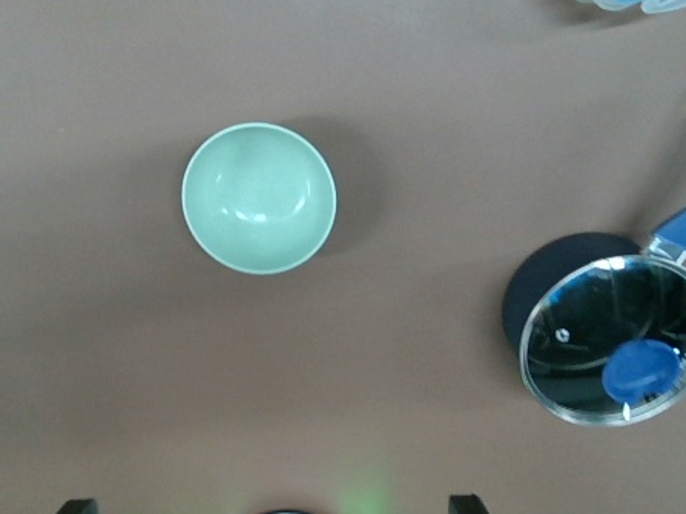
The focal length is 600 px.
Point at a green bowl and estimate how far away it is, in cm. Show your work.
Pixel: (258, 189)
Edges: (183, 198), (335, 198)
Size in the image = 335 − 183 = 152 px
Physical size ≈ 13.5 cm
Depth = focal length × physical size ÷ size in the image = 600 × 13.5 ÷ 152 = 53.3 cm
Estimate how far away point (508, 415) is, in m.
0.658
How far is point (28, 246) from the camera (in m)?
0.596
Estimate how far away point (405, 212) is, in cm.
56.9
